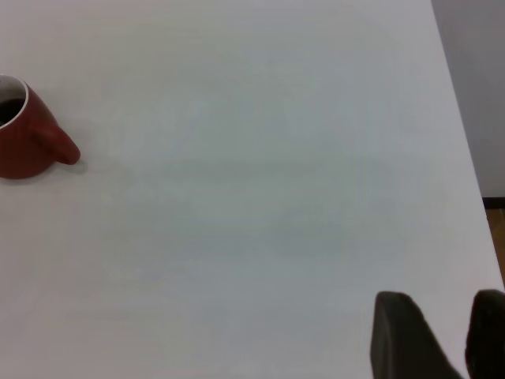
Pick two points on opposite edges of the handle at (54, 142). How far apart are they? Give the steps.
Real span ≈ 2.5 cm
Edges: (48, 149), (65, 132)
Span in pixels = √((65 − 48)² + (149 − 132)²) = 24 px
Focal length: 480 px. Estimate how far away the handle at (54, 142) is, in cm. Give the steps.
Distance = focal length × real span ÷ span in pixels = 480 × 2.5 ÷ 24 = 50.0 cm
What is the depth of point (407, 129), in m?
0.587
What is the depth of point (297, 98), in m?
0.613
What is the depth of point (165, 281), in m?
0.492
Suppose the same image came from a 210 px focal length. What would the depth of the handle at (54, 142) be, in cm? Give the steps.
Distance = focal length × real span ÷ span in pixels = 210 × 2.5 ÷ 24 = 21.9 cm
